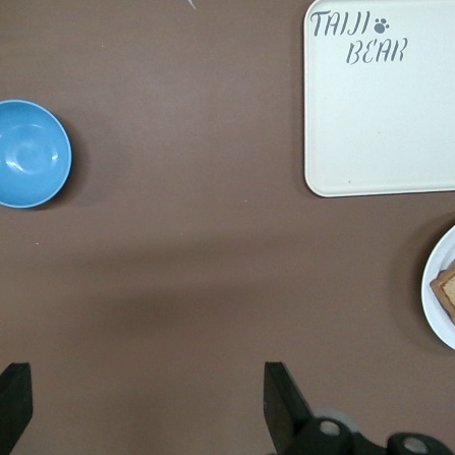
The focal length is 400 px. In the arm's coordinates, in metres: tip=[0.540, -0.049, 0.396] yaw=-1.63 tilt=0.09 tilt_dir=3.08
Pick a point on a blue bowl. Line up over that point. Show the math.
Blue bowl: at (16, 153)
Spot straight below the gripper: (166, 215)
Error right in the image ≈ -0.201 m
Error up in the image ≈ 0.090 m
Image right, in the arm's axes = (cos(yaw), sin(yaw)) = (cos(-1.63), sin(-1.63)) = (-0.059, -0.998)
Image up, in the arm's axes = (-sin(yaw), cos(yaw)) = (0.998, -0.059)
Move = error right × image right + error up × image up = -0.201 × (-0.059, -0.998) + 0.090 × (0.998, -0.059) = (0.102, 0.195) m
Target = tip + move = (0.540, -0.049) + (0.102, 0.195) = (0.642, 0.146) m
Distance to move = √(0.102² + 0.195²) = 0.220 m
Lined up before moving (within 0.02 m)? 0.220 ≥ 0.02, so no
